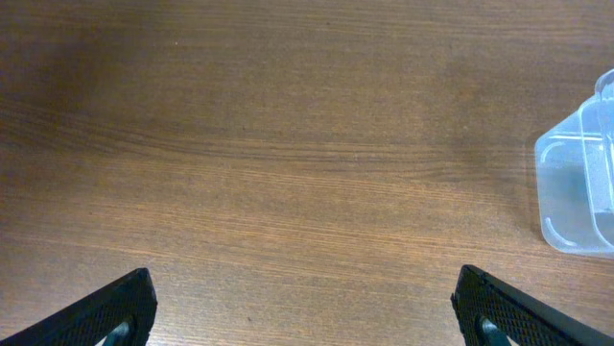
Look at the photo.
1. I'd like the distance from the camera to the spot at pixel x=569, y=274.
About 10.7 in from the camera.
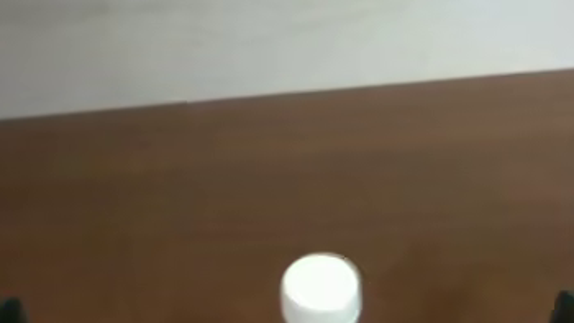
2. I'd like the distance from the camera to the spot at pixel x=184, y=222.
About 16.9 in from the camera.
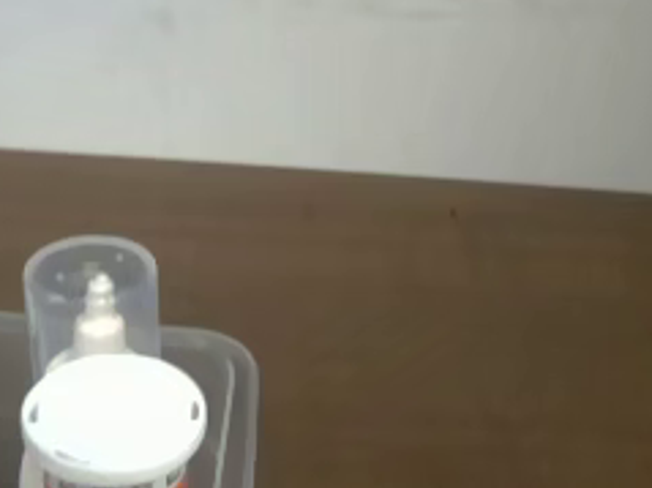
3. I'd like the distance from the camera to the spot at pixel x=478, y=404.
About 16.1 in from the camera.
